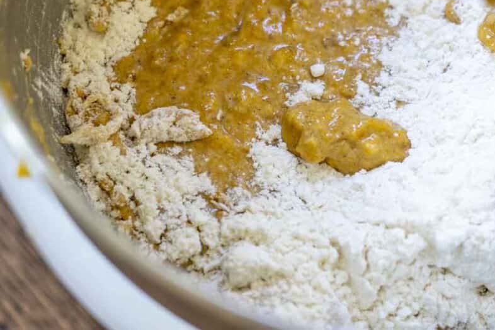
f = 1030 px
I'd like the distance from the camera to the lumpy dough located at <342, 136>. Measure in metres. Approx. 0.318m.
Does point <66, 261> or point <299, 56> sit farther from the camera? Point <299, 56>.
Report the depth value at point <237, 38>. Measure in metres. Approx. 0.338m.
